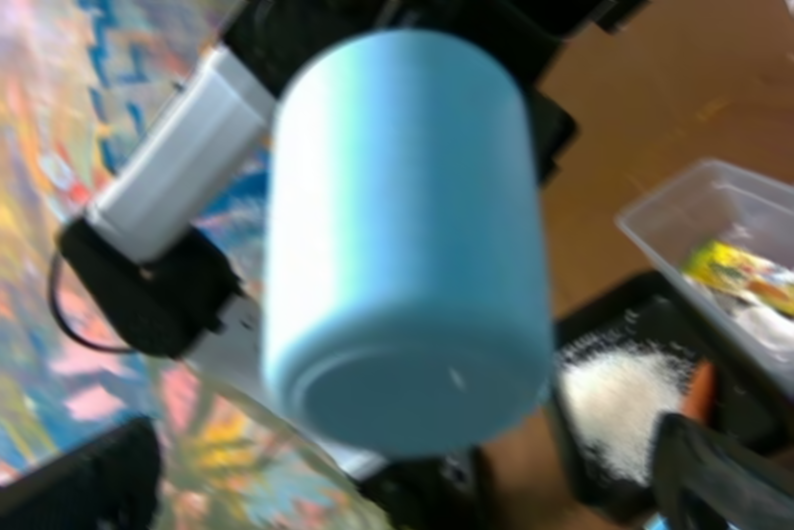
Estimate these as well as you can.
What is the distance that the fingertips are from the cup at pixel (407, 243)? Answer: approx 0.040 m
